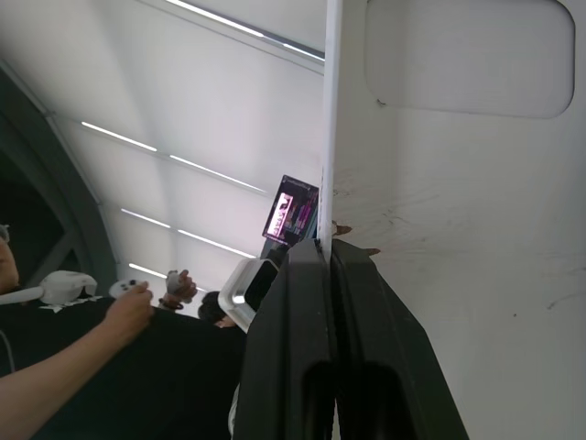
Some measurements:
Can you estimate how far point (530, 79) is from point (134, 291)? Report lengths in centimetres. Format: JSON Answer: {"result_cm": 84.9}
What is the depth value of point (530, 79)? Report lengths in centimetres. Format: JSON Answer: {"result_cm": 13.3}
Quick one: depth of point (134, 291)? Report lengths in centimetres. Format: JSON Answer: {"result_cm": 82.4}
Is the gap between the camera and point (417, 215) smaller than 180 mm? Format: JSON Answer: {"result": true}
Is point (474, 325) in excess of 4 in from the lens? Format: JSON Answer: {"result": true}
